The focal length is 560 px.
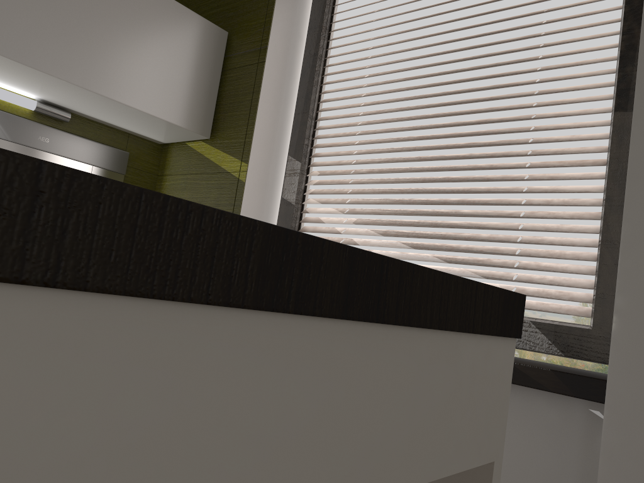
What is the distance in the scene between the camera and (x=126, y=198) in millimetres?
266

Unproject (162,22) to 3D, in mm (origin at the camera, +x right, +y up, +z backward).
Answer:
(-560, 771, -1961)

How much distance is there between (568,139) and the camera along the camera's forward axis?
1.48 metres

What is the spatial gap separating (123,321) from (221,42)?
2077mm

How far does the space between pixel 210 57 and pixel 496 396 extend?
1838mm

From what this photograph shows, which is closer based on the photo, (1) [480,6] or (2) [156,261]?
(2) [156,261]

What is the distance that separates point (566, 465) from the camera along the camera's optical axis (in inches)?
46.5

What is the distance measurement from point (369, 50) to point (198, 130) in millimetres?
9518

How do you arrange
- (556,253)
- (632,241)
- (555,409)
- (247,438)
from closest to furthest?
(247,438) < (632,241) < (555,409) < (556,253)

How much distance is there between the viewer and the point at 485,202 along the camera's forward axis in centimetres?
160

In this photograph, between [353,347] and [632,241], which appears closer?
[353,347]

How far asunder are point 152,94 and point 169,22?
10.7 inches

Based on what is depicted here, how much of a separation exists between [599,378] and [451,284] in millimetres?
774

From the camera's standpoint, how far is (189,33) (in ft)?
6.72

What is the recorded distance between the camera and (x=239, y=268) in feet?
1.06

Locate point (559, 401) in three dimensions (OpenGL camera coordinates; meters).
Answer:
(0.52, -0.35, -1.21)

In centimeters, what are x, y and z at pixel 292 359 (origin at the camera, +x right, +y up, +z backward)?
(-2, -8, -37)

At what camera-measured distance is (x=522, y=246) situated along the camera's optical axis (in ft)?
36.8

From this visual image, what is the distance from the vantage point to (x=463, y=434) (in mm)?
573

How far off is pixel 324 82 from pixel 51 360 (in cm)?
199

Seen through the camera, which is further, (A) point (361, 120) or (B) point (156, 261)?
(A) point (361, 120)

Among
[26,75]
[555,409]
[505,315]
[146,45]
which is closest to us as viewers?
[505,315]

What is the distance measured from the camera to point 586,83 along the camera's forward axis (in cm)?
1178
